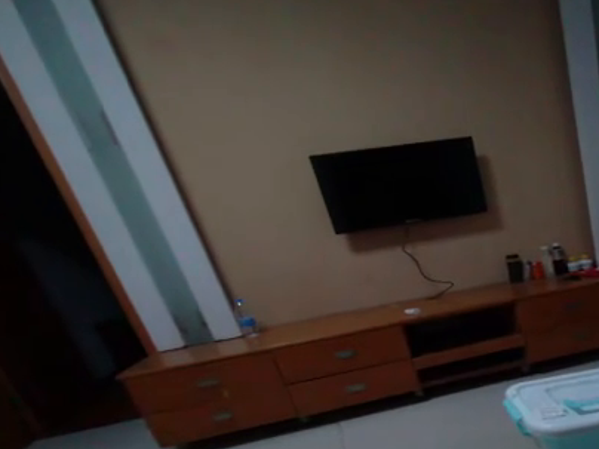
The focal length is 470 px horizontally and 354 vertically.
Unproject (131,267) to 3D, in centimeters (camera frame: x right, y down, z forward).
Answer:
(-68.2, 26.5, 226.2)

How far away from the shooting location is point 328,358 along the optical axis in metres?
1.812

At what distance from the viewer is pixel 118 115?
220.8cm

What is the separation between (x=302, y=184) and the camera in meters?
2.268

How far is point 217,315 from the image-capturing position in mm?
2287

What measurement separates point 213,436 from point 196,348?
61.6 centimetres

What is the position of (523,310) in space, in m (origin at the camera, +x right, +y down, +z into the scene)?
(0.917, 0.436, 1.807)

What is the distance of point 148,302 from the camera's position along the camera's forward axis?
2.261m

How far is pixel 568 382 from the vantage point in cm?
57.8

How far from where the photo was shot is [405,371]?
1804mm

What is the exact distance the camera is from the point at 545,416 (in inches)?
18.91

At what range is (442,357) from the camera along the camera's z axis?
181.1 centimetres

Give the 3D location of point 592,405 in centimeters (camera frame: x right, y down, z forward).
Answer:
(36.6, 29.2, 48.4)
